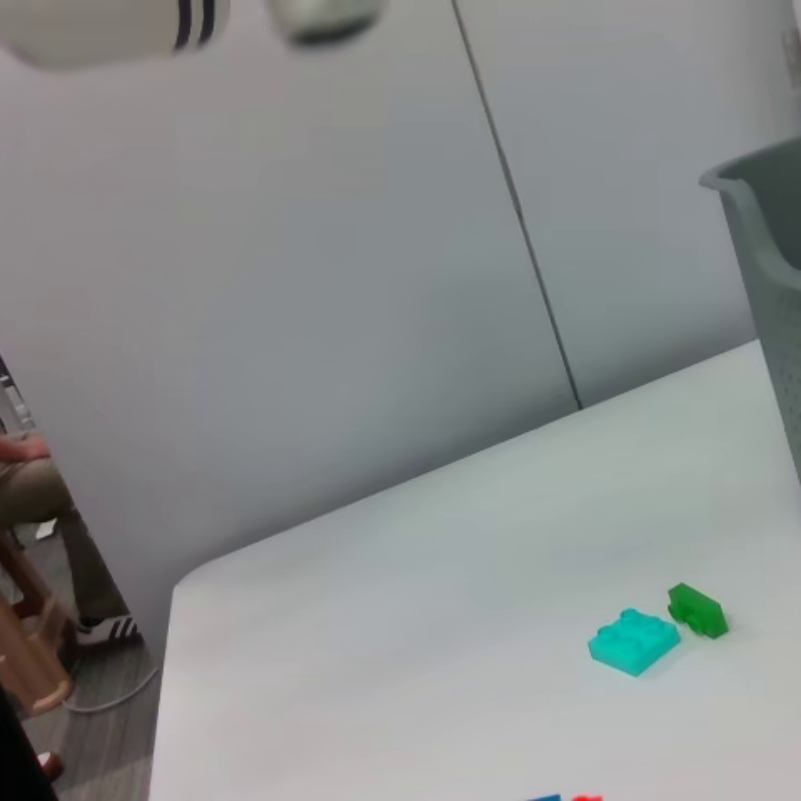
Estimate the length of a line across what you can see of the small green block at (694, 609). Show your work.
True span ≈ 3.5 cm
Opposite edges: (667, 592), (726, 631)
Span in pixels = √((726 - 667)² + (631 - 592)²) = 71 px
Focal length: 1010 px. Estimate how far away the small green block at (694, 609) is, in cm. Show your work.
Distance from the camera = focal length · true span / span in pixels = 1010 · 3.5 / 71 = 49.8 cm
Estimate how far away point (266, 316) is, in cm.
80.2
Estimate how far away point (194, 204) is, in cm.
76.8
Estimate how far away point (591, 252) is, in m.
0.85
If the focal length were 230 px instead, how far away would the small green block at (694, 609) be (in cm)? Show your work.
Distance from the camera = focal length · true span / span in pixels = 230 · 3.5 / 71 = 11.3 cm
